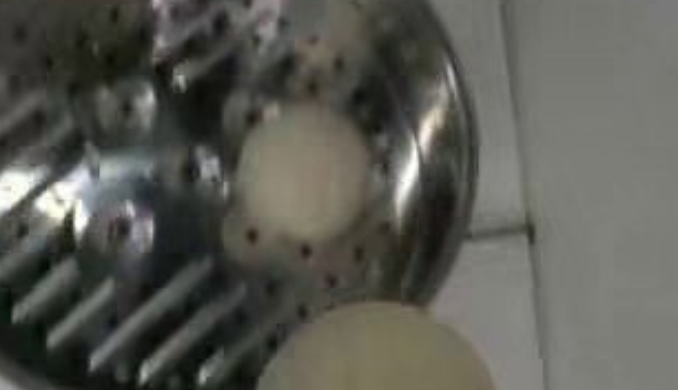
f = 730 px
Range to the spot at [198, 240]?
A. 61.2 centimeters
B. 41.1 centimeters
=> B. 41.1 centimeters
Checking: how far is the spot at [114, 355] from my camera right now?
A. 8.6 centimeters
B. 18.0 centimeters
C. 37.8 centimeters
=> C. 37.8 centimeters
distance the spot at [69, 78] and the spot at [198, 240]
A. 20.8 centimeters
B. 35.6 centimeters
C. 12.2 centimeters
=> C. 12.2 centimeters
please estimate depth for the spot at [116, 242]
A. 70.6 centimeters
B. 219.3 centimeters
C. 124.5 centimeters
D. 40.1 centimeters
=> D. 40.1 centimeters
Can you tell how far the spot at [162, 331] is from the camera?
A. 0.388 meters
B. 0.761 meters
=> A. 0.388 meters
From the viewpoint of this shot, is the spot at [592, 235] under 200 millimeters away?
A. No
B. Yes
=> A. No
